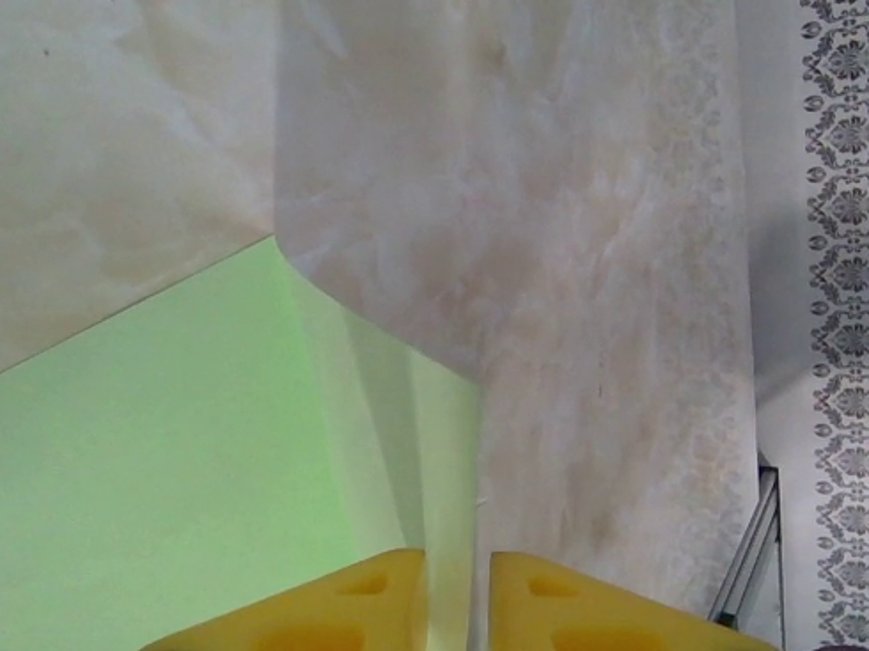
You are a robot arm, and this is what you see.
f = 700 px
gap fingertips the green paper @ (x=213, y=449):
7.5 cm.
